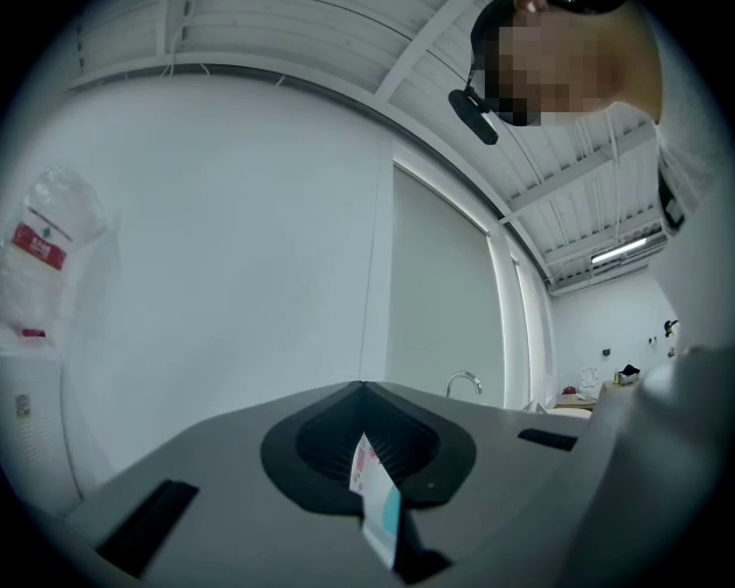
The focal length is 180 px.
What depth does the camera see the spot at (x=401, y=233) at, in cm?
104 cm
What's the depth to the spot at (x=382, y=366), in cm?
57 cm
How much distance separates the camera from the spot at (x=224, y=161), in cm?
46 cm
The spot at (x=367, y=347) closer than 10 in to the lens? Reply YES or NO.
NO
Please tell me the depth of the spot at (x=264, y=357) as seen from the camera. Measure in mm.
408 mm
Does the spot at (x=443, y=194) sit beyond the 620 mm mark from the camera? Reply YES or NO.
YES
